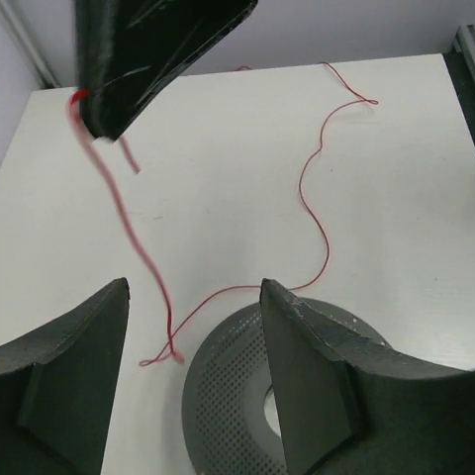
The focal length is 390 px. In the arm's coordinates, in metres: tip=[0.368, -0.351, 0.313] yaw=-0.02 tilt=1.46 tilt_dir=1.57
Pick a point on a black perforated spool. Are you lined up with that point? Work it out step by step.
Black perforated spool: pixel (229, 435)
Spot straight below the gripper: (237, 402)
Error right in the picture ≈ -0.008 m
Error up in the picture ≈ -0.026 m
Picture right, in the arm's axes = (cos(yaw), sin(yaw)) = (cos(-0.02), sin(-0.02)) = (1.000, -0.020)
Picture up, in the arm's axes = (-sin(yaw), cos(yaw)) = (0.020, 1.000)
Move = error right × picture right + error up × picture up = -0.008 × (1.000, -0.020) + (-0.026) × (0.020, 1.000) = (-0.009, -0.026) m
New position = tip + move = (0.368, -0.351) + (-0.009, -0.026) = (0.359, -0.377) m
Distance to move = √((-0.009)² + (-0.026)²) = 0.028 m
Lined up (within 0.02 m)? 0.028 ≥ 0.02, so no
